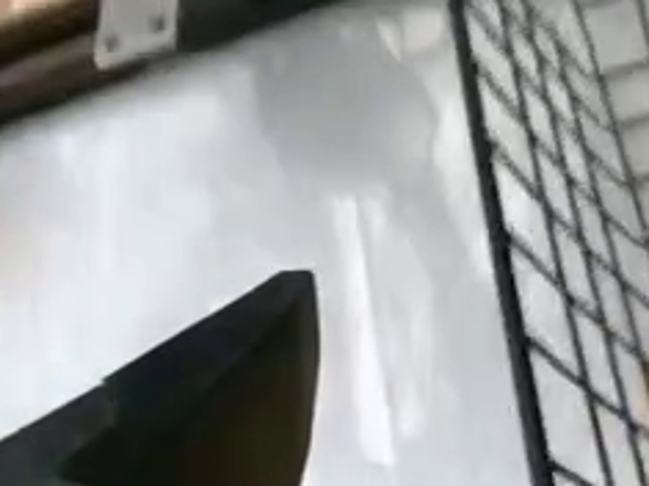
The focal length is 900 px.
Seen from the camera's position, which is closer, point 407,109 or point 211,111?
point 407,109

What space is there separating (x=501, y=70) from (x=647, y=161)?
0.088 meters

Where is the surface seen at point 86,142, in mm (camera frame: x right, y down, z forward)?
(-124, -55, 494)

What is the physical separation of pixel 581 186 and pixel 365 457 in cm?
13.3

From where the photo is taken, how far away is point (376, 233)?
38.3cm

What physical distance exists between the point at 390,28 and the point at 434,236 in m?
0.125

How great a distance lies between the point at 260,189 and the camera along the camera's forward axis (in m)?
0.425

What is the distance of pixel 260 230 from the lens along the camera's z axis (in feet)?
1.353

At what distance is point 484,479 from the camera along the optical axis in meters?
0.312

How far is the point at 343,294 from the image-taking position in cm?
37.6

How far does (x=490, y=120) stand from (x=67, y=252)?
0.217 m

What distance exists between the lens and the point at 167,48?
479 millimetres

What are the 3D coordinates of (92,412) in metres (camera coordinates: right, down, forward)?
(-0.018, 0.013, 0.074)

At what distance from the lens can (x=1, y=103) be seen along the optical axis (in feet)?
1.740

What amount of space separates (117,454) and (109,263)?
0.385 meters

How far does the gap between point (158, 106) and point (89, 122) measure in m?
0.043

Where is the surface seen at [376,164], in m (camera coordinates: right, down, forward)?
(0.025, -0.036, 0.400)

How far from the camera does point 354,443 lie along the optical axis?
34.1cm

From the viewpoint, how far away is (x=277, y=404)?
3.62 inches
